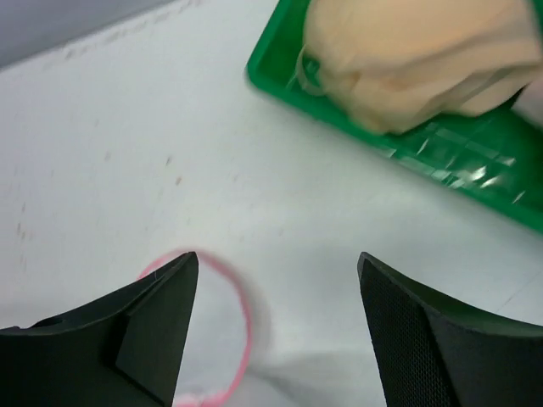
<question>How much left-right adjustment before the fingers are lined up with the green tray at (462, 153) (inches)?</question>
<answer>right 6.1 inches</answer>
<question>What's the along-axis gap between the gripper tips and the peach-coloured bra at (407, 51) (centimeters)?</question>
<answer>16.2 centimeters</answer>
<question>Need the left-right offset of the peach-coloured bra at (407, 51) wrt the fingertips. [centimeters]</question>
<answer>right 9.6 centimeters</answer>
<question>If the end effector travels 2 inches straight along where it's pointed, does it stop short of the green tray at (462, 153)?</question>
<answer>yes</answer>
